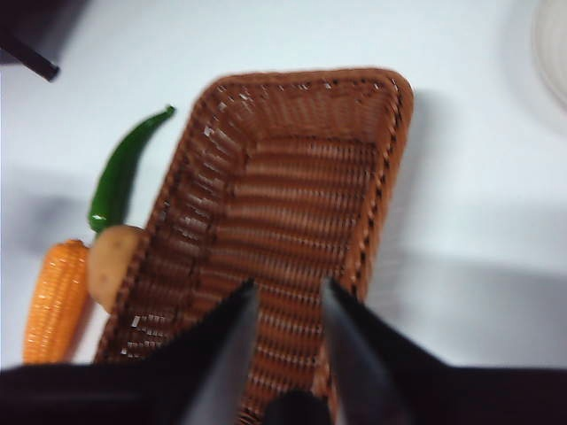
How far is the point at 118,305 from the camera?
0.308 meters

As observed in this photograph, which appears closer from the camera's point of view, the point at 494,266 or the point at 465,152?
the point at 494,266

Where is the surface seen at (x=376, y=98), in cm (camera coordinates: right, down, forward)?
(6.4, -8.4, 29.8)

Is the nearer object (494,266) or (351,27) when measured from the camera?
(494,266)

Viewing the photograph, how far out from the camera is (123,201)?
0.445 meters

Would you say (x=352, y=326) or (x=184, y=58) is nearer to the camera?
(x=352, y=326)

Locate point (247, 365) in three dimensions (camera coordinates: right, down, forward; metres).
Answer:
(-0.012, 0.043, 0.111)

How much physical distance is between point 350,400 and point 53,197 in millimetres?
513

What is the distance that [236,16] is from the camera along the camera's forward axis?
484 millimetres

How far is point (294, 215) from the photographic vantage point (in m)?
0.347

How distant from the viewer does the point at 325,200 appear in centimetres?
34.2

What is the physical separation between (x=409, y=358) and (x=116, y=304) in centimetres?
28.0

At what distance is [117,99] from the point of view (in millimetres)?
521

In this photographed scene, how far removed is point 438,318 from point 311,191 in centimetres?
14.3

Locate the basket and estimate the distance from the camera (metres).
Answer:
(283,222), 0.348 metres

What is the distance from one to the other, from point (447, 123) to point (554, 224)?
110mm

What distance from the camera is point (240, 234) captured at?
0.360m

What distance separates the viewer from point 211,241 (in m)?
0.365
